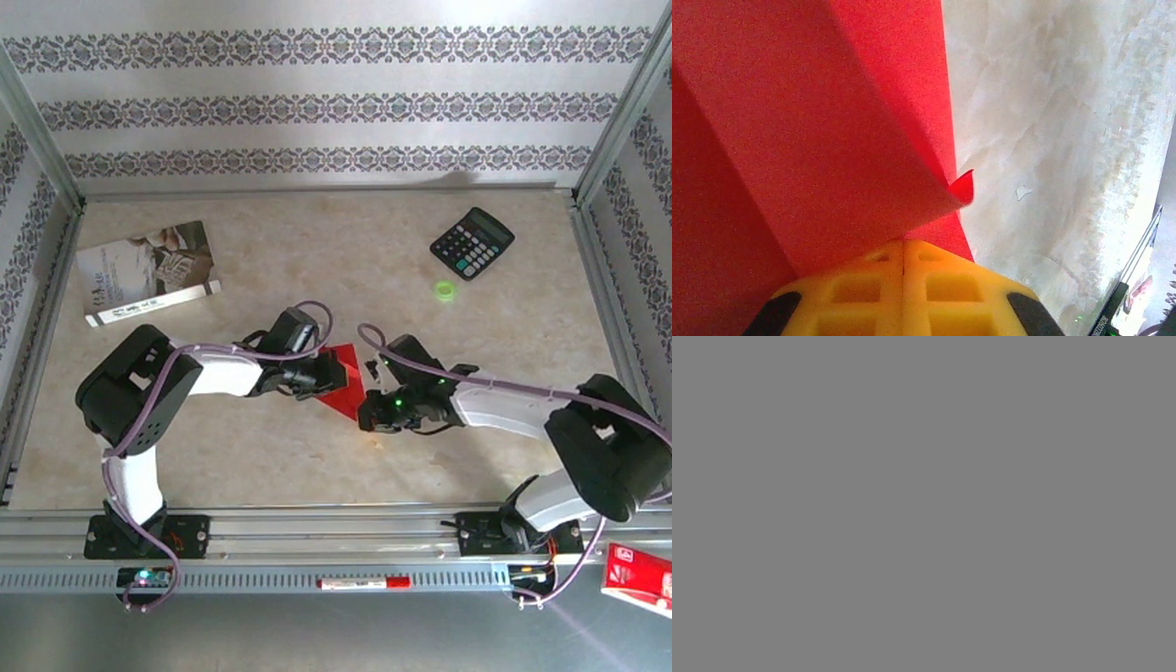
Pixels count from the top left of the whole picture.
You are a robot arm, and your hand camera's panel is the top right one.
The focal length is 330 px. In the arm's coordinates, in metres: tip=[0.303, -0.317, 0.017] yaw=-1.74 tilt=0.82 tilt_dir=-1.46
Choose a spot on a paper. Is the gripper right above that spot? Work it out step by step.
Paper: at (805, 99)
Going straight down, the gripper lands at: (900, 255)
Offset right in the picture ≈ -0.028 m
Offset up in the picture ≈ 0.047 m
Picture right, in the arm's axes = (cos(yaw), sin(yaw)) = (cos(-1.74), sin(-1.74)) = (-0.168, -0.986)
Picture up, in the arm's axes = (-sin(yaw), cos(yaw)) = (0.986, -0.168)
Move = offset right · picture right + offset up · picture up = -0.028 · (-0.168, -0.986) + 0.047 · (0.986, -0.168) = (0.051, 0.020) m
Goal = tip + move = (0.303, -0.317) + (0.051, 0.020) = (0.354, -0.297) m
Length of the move = √(0.051² + 0.020²) = 0.055 m
Lined up (within 0.02 m)? 0.055 ≥ 0.02, so no
